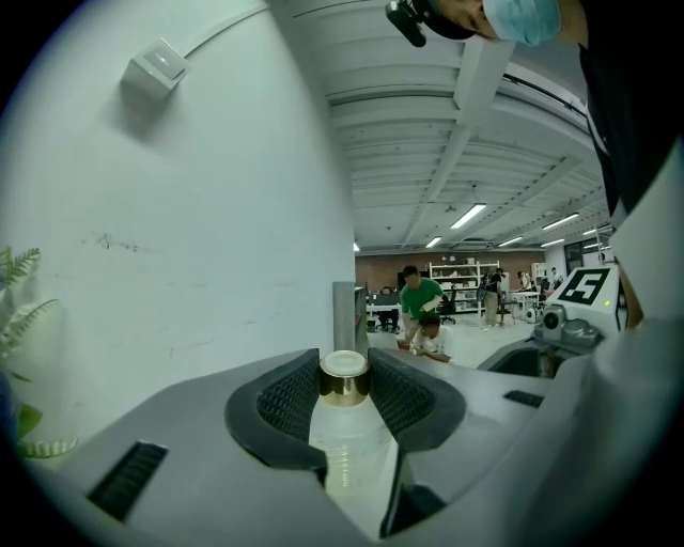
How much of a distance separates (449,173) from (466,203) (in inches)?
64.13

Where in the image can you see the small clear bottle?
(347, 438)

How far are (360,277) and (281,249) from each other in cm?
489.2

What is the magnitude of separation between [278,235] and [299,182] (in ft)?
0.990

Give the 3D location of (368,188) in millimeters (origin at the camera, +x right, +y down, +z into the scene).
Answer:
(465, -1525, 2712)

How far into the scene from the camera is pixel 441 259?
4.776 meters

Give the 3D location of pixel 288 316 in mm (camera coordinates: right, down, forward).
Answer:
(-185, 150, 522)

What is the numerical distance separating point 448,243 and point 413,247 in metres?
1.142

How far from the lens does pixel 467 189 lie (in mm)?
2426

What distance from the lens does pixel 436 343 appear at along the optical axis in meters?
1.585

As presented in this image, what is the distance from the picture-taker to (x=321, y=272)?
0.865 m

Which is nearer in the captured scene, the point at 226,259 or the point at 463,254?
the point at 226,259

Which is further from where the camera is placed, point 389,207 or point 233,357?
point 389,207

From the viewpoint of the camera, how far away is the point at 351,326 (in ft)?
3.342

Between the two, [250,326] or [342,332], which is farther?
[342,332]

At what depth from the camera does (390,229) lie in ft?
15.173

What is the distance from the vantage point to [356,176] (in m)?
2.363

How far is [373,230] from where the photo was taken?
15.190 feet

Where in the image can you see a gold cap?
[345, 377]
